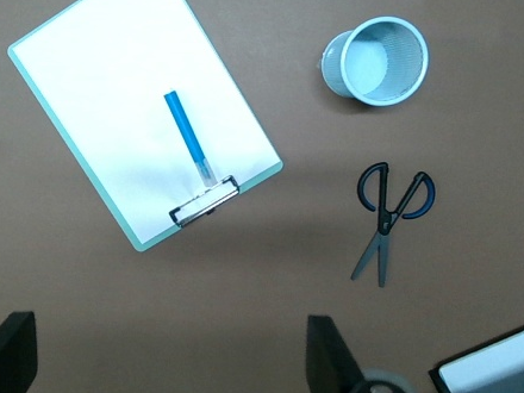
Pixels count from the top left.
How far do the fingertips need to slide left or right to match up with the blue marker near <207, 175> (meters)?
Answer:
Best guess: 0.016m right.
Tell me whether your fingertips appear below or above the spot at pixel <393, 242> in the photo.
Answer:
In the photo, the fingertips are below the spot at pixel <393, 242>.
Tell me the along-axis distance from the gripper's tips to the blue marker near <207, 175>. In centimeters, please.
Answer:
42.2cm from the fingertips.
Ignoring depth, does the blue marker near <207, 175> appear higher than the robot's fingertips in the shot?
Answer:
Yes.
